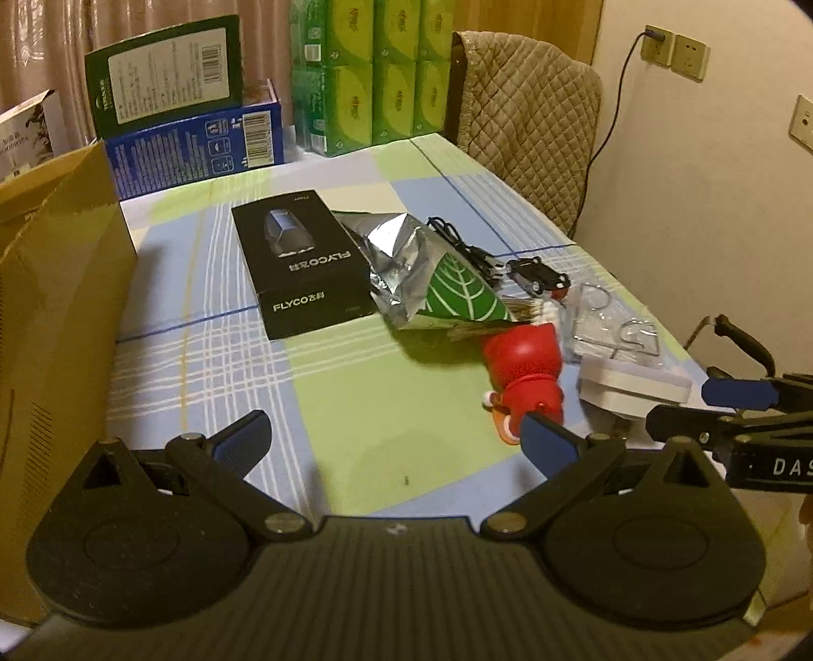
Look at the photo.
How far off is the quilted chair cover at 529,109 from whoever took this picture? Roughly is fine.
Approx. 66 centimetres.
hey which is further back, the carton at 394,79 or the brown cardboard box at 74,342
The carton.
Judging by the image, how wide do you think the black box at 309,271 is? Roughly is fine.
Approx. 8 centimetres.
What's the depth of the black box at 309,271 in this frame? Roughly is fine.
Approx. 24 centimetres.
